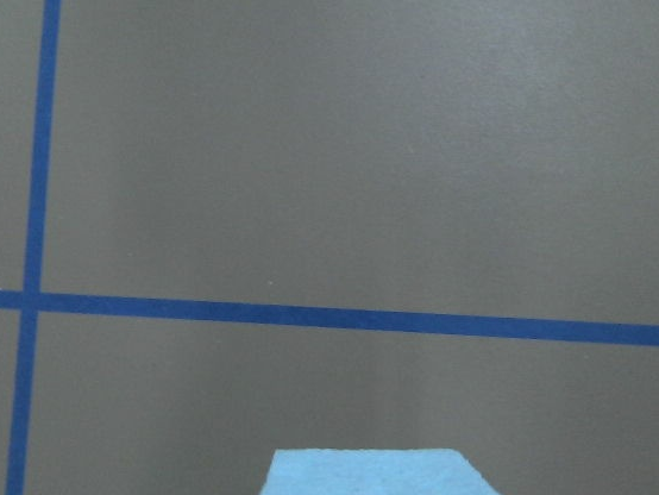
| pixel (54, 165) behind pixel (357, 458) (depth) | 6.6 inches |
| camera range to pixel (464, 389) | 10.7 inches |
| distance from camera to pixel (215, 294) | 11.3 inches |
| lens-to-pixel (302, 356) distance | 11.0 inches |
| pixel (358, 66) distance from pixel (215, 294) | 5.6 inches |
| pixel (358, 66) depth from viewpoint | 11.5 inches |
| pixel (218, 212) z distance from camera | 11.4 inches |
